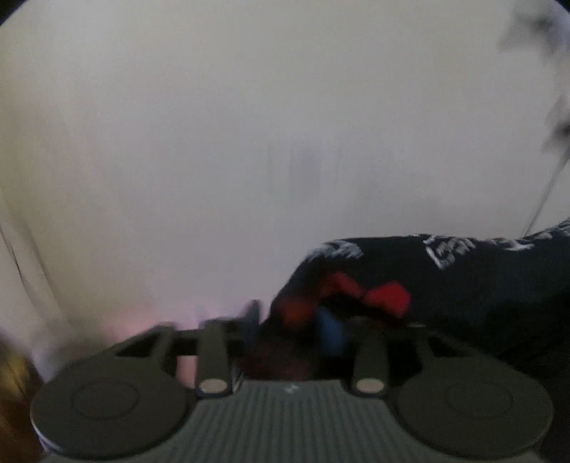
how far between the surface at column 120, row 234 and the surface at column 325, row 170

About 32.3cm

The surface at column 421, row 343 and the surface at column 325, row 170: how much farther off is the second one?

About 23.2cm

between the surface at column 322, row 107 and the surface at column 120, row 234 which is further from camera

The surface at column 120, row 234

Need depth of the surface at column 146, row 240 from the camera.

About 35.8cm

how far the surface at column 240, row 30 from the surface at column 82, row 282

About 51.5cm

